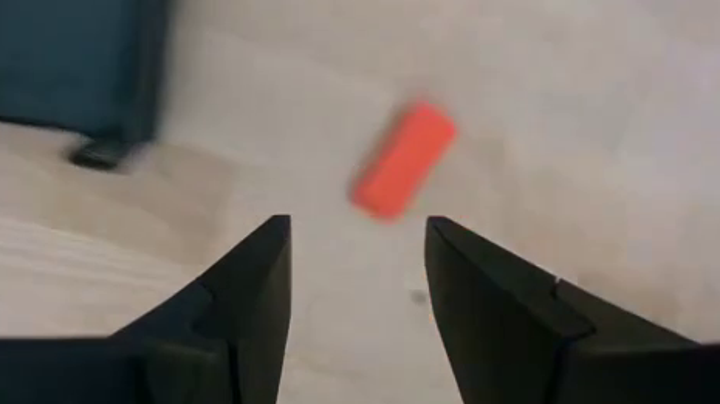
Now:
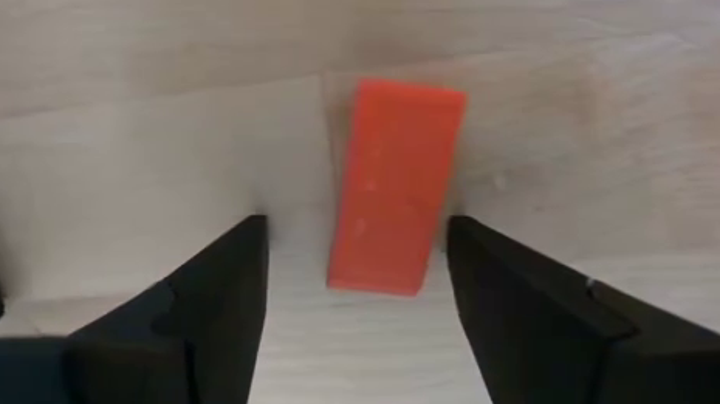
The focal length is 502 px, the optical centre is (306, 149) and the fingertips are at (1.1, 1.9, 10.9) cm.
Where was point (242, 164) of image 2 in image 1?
[330, 119]
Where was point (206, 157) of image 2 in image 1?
[316, 109]
